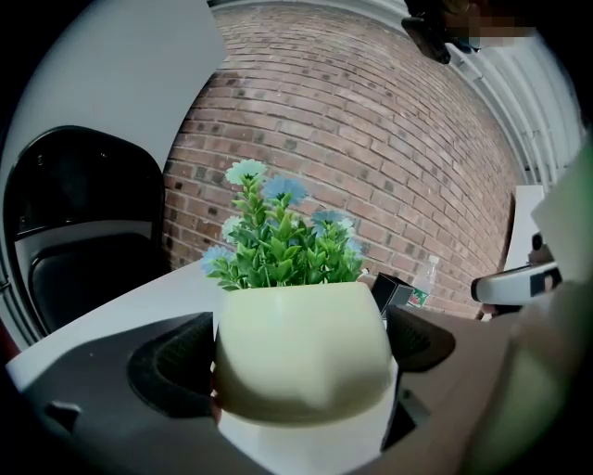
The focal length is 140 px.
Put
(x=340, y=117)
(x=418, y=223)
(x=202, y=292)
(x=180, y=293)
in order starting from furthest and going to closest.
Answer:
(x=418, y=223) → (x=340, y=117) → (x=202, y=292) → (x=180, y=293)

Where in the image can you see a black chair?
[83, 232]

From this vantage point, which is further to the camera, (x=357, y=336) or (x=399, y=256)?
(x=399, y=256)

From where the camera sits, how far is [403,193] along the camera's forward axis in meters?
0.427

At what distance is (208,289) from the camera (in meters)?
0.244

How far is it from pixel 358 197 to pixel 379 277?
0.878ft

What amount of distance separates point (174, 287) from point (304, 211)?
0.387 m

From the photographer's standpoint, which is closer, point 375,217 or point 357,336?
point 357,336

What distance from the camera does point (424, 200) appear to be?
42.9cm

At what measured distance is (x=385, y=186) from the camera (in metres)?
0.424

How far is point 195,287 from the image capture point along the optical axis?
23.4cm

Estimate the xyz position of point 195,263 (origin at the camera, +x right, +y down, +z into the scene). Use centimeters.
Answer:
(-25.5, 6.5, 30.2)

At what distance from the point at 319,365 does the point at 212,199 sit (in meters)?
0.528

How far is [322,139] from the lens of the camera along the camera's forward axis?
40.3 centimetres

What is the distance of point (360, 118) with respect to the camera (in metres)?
0.386

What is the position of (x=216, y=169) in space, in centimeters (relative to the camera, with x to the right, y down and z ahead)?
(-28.4, -24.0, 41.9)

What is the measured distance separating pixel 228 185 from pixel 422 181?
2.379ft

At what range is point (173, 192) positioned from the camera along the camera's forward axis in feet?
1.409

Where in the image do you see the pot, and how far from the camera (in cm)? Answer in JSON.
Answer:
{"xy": [301, 349], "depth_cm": 5.3}
